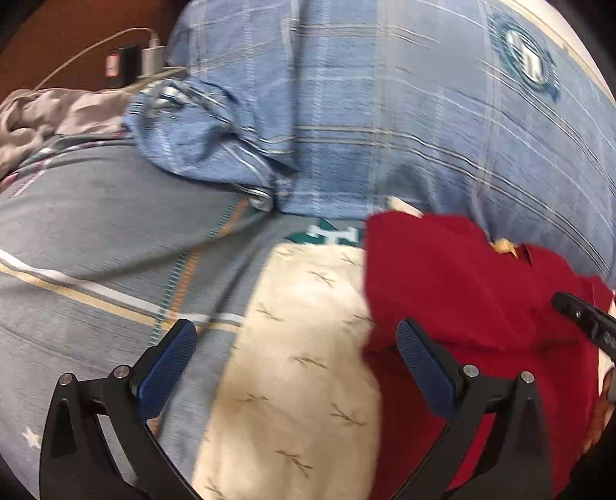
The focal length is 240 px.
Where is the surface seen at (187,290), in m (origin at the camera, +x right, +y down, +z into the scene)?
(-0.089, 0.031, 0.178)

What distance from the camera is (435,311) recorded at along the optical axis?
0.486ft

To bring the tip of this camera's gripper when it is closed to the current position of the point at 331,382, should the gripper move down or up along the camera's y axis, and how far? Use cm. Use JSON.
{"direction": "down", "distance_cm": 5.7}

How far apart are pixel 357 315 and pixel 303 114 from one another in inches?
9.15

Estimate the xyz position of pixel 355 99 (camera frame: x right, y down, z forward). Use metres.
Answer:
(0.069, -0.179, 0.231)

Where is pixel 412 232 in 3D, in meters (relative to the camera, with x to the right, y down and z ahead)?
(0.103, -0.017, 0.193)

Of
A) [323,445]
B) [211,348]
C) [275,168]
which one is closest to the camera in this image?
[323,445]

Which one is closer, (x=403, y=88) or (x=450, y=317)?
(x=450, y=317)

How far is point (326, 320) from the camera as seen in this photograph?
0.184 metres

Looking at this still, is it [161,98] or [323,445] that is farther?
[161,98]

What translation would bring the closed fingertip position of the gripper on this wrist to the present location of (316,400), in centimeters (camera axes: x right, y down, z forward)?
(1.4, 6.6, 0.8)

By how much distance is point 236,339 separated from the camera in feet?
0.590

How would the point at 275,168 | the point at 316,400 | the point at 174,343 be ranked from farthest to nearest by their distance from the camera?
the point at 275,168 → the point at 316,400 → the point at 174,343

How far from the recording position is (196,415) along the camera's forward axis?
0.130m

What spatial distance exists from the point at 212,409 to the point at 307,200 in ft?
0.854

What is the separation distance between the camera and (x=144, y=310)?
143 mm

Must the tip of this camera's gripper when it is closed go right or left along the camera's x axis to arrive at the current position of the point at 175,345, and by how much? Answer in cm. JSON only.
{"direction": "left", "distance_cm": 4.9}

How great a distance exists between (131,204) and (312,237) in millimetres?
195

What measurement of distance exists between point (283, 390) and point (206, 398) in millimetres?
59

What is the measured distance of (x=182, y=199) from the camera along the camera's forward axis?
198mm

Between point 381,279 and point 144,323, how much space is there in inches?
7.20

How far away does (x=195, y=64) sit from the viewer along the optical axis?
0.769 ft

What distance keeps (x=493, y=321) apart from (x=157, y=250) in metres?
0.283

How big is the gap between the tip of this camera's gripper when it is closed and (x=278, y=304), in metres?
0.073

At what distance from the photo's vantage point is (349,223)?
29.9 centimetres

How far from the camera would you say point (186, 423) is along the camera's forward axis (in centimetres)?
12.4
